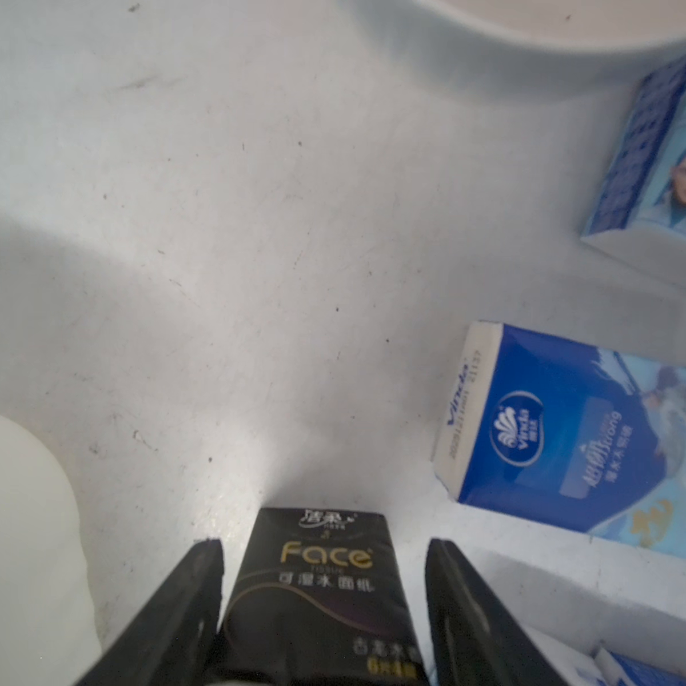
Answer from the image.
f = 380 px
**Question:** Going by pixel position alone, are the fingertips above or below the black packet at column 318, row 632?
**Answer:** Above

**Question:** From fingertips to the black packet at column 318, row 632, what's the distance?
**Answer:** Approximately 19 millimeters

